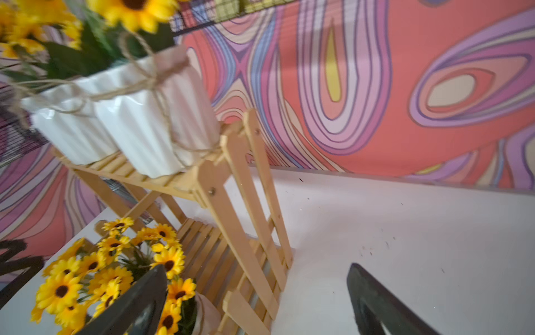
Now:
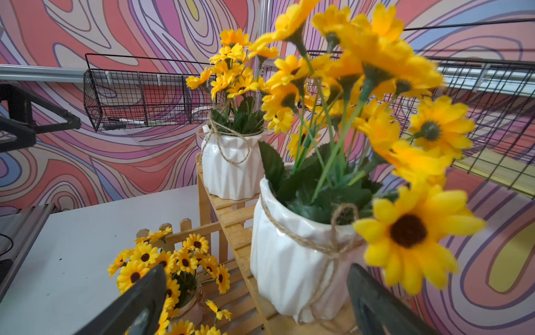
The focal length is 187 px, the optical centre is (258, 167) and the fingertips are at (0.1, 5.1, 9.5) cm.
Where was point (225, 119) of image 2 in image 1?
[34, 77]
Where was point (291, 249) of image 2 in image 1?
[124, 104]
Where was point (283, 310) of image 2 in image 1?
[169, 169]
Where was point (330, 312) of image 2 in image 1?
[199, 140]
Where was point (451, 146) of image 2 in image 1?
out of view
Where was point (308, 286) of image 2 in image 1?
[159, 126]
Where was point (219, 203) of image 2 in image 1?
[100, 165]
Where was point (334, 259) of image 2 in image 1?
[157, 89]
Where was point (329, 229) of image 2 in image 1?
[130, 63]
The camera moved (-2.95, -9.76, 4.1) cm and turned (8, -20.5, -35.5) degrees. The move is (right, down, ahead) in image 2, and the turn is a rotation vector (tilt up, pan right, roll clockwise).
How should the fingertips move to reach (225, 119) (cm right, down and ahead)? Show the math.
Same point in image 1: (34, 77)
Lens distortion: small
Without the rotation = (34, 77) rotated by (-8, 20.5, 35.5) degrees = (213, 58)
Disparity in y = 58 - 119 = -61 px
Pixels from centre = 58 - 167 = -109 px
Depth = (focal length * move down - pixels from centre * move ahead) / disparity = (187 * (-9.76) - (-109) * 4.1) / (-61) = (-1825.12 - (-446.9)) / (-61) = -1378.22 / (-61) = 22.6 cm
Right of the camera ≈ -4.0 cm
Down from the camera ≈ -5.3 cm
From the fingertips = (right, down, depth) - fingertips = (-4.0, -5.3, 22.6) - (0.1, 5.1, 9.5) = (-4.1, -10.4, 13.1) cm
Is that point where the fingertips would close? no
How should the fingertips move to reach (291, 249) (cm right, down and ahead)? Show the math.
Same point in image 1: (124, 104)
Lens distortion: small
Without the rotation = (124, 104) rotated by (-8, 20.5, 35.5) degrees = (249, 101)
Disparity in y = 101 - 249 = -148 px
Pixels from centre = 101 - 167 = -66 px
Depth = (focal length * move down - pixels from centre * move ahead) / disparity = (187 * (-9.76) - (-66) * 4.1) / (-148) = (-1825.12 - (-270.6)) / (-148) = -1554.52 / (-148) = 10.5 cm
Right of the camera ≈ 1.9 cm
Down from the camera ≈ 4.3 cm
From the fingertips = (right, down, depth) - fingertips = (1.9, 4.3, 10.5) - (0.1, 5.1, 9.5) = (1.8, -0.8, 1.0) cm
Is that point where the fingertips would close? maybe
